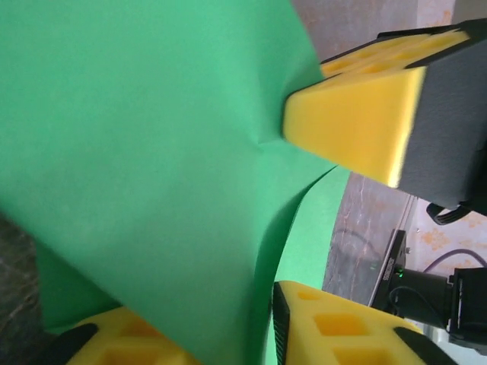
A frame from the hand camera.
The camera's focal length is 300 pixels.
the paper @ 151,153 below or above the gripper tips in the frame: Above
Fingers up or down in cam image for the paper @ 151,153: Up
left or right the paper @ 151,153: Left
